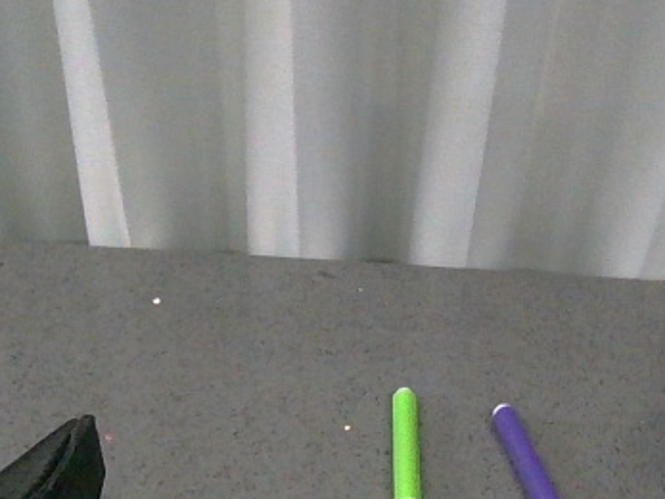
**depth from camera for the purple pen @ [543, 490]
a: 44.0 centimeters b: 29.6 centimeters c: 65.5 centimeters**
a

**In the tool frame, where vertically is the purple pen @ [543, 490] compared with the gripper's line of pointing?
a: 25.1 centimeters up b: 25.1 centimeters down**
b

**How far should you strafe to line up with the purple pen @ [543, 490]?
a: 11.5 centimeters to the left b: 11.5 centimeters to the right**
b

